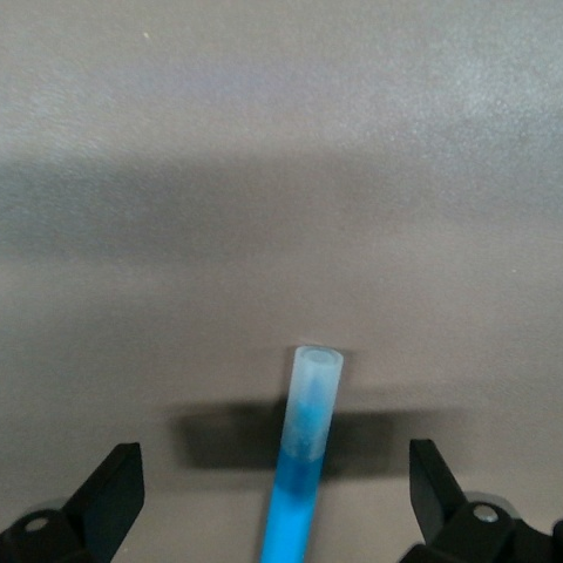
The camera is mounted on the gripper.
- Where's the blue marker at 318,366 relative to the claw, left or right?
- I'm going with right.
